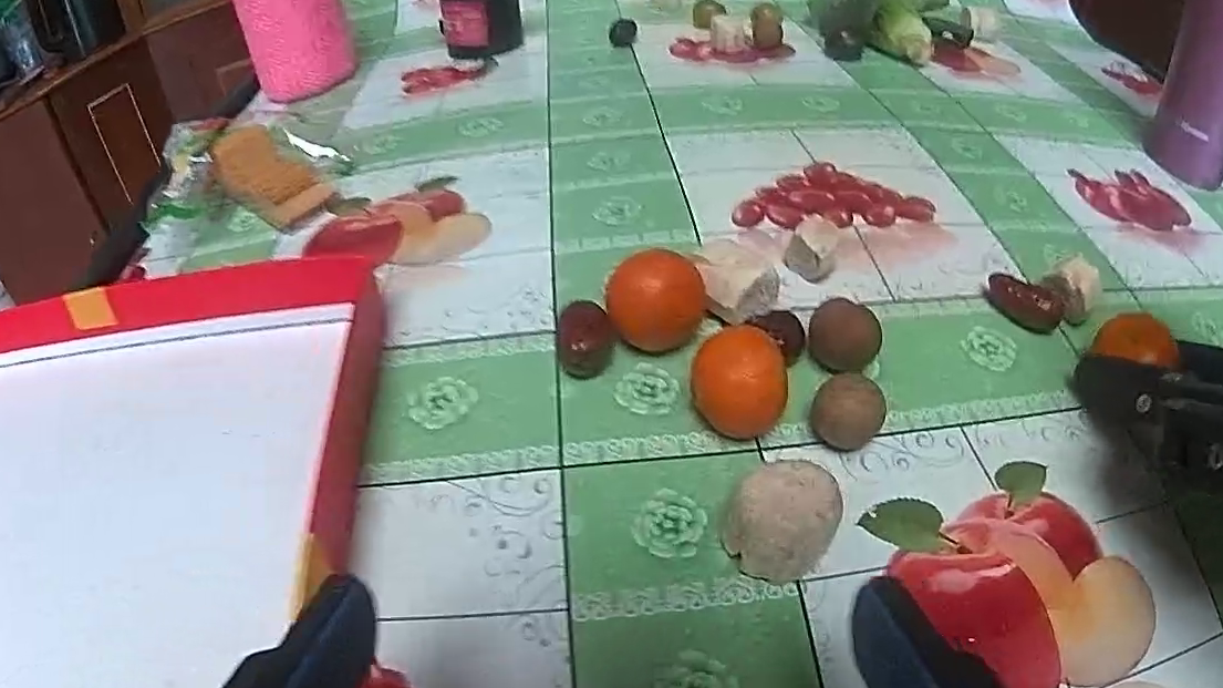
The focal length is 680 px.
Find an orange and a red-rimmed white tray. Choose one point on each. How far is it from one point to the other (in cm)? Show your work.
Orange: at (740, 372), depth ~ 18.3 cm
Red-rimmed white tray: at (95, 497), depth ~ 18.2 cm
Gap across the image ~ 21.5 cm
Depth gap = 18.3 - 18.2 = 0.1 cm
Total distance = sqrt(gap across the image**2 + depth gap**2) = sqrt(21.5**2 + 0.1**2) = 21.5 cm
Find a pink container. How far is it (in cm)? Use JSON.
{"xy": [291, 12], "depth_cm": 37.3}
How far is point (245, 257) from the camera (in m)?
0.288
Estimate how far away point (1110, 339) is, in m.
0.185
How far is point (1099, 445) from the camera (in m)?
0.183
